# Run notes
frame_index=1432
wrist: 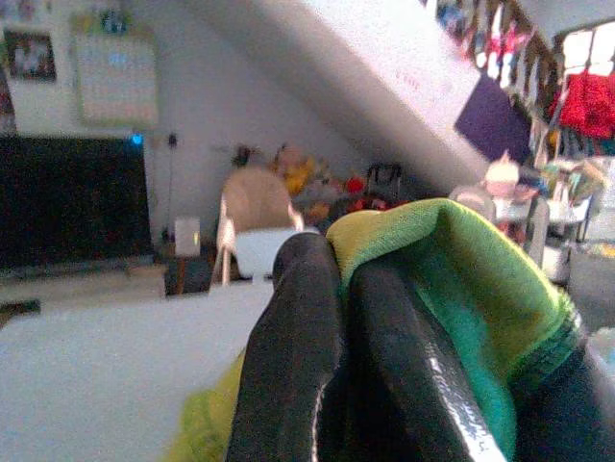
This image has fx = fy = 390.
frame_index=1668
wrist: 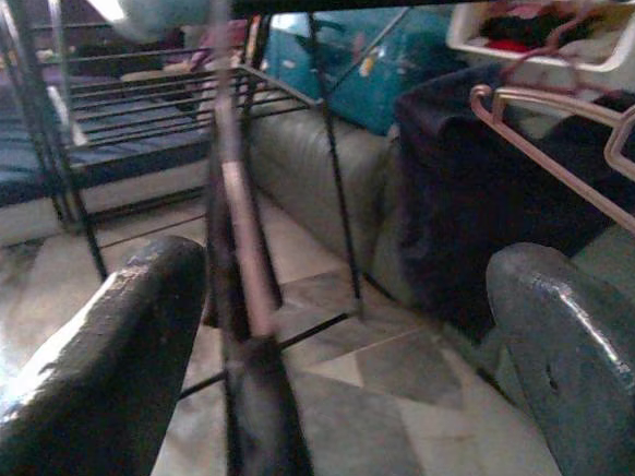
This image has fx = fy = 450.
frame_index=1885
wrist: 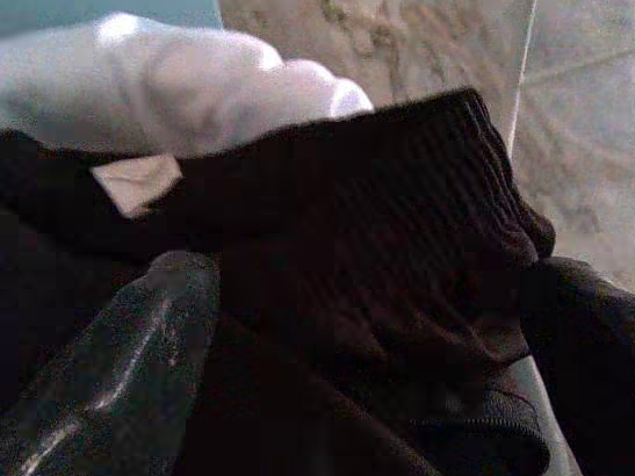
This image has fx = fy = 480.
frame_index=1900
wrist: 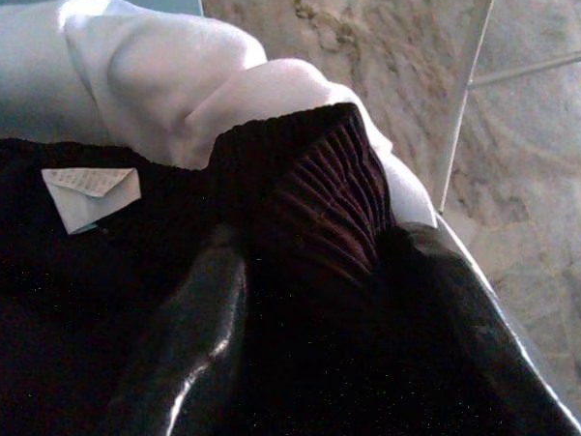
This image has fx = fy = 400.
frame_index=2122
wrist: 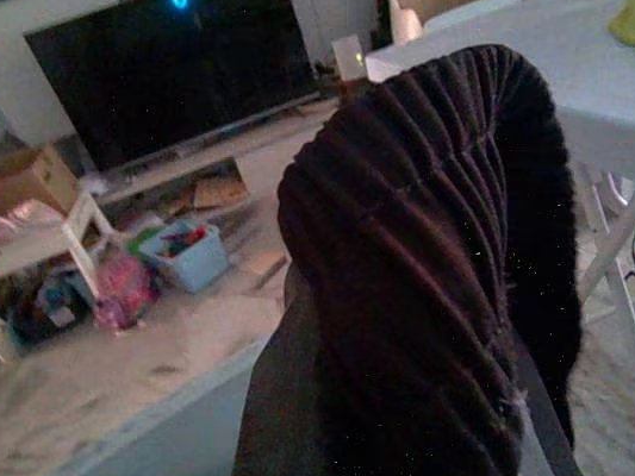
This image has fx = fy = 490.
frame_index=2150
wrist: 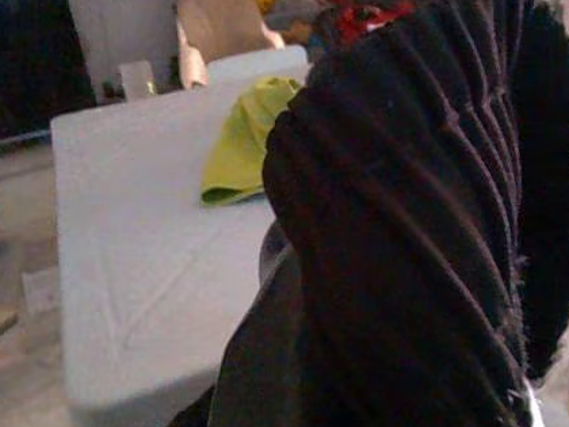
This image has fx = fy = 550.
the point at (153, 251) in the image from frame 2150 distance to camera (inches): 16.6
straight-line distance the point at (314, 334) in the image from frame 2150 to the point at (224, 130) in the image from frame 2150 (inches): 19.9
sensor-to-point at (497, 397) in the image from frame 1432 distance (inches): 3.1
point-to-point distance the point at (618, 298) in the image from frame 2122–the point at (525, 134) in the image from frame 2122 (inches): 31.6
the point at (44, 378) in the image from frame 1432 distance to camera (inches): 18.5
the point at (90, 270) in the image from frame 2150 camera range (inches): 16.1
